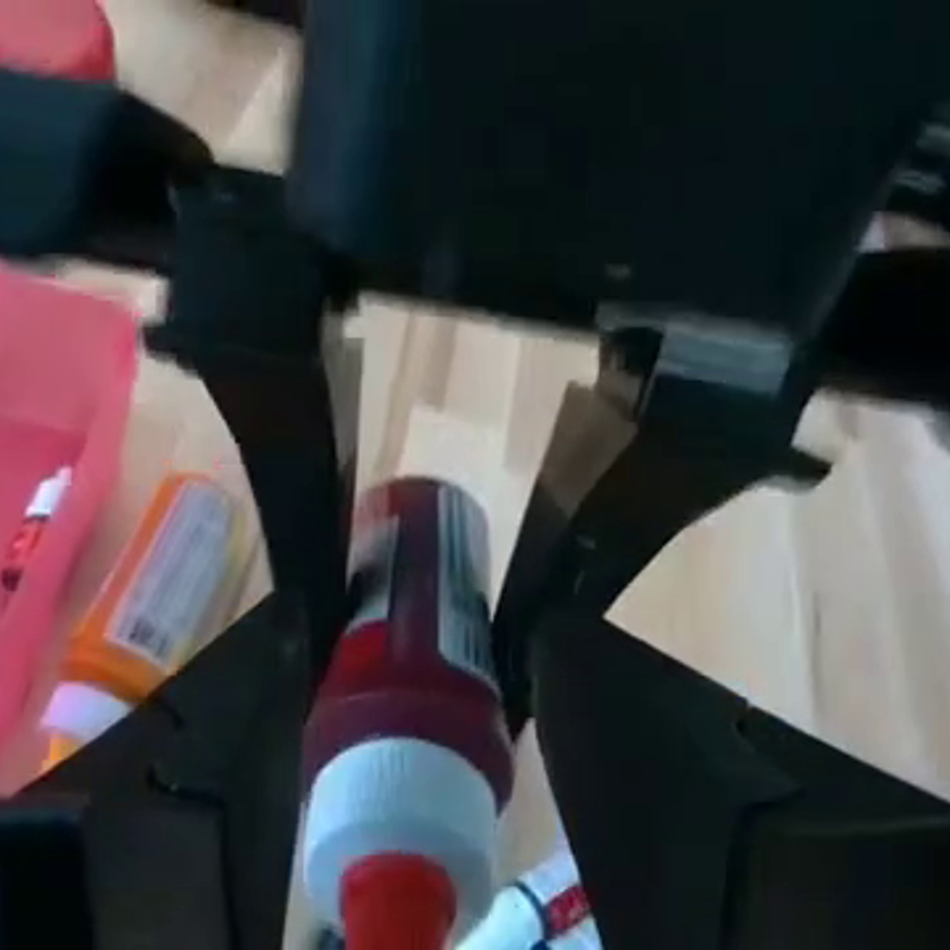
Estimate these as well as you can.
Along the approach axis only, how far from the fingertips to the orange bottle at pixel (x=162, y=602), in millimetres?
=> Approx. 140 millimetres.
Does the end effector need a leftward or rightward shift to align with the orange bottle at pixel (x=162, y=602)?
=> Left, I think.
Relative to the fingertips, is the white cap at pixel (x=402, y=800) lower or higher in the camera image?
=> In the camera image, the white cap at pixel (x=402, y=800) appears lower than the fingertips.
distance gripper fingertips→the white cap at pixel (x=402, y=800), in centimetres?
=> My estimate: 2.1 centimetres.
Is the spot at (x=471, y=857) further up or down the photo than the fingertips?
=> In the photo, the spot at (x=471, y=857) appears further down.
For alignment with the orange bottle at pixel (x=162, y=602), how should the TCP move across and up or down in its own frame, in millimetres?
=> It's 70 millimetres to the left and 70 millimetres down in the gripper's frame.
